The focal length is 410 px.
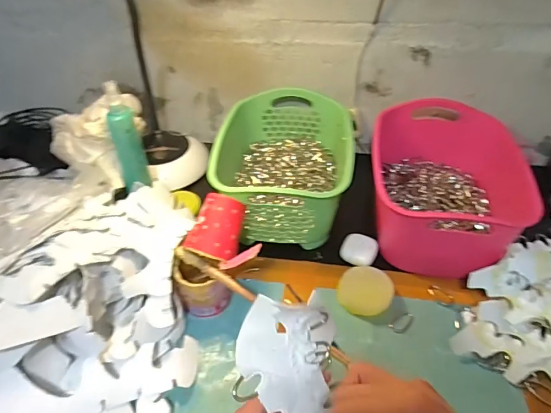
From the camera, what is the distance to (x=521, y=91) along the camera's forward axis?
2.117ft

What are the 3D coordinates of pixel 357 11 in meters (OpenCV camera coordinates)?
(0.118, -0.282, 0.588)

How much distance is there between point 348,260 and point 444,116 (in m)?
0.284

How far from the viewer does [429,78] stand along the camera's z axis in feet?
2.124

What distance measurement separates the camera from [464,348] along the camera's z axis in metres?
0.468

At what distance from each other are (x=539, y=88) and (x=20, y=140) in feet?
2.892

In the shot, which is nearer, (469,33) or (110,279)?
(110,279)

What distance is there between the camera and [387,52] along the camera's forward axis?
0.626 metres

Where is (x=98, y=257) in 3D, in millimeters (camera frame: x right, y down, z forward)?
(-195, 57, 449)

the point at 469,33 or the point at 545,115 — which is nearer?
the point at 469,33

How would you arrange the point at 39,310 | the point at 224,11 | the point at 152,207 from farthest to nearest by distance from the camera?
the point at 224,11, the point at 152,207, the point at 39,310

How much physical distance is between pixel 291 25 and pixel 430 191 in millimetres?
329

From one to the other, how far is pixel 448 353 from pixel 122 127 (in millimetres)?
500

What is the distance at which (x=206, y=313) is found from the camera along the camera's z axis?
0.519 meters

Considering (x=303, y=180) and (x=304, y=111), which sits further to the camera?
(x=304, y=111)

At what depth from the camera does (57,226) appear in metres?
0.504

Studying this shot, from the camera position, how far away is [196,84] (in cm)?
71.0

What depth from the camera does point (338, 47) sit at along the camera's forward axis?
0.632 metres

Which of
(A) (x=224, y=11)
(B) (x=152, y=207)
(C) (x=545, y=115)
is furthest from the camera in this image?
(C) (x=545, y=115)

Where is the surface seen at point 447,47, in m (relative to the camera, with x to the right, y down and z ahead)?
(0.256, -0.236, 0.606)

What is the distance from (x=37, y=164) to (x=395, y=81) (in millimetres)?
649

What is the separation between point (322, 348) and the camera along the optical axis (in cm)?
33.4

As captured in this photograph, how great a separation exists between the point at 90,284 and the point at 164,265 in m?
0.081
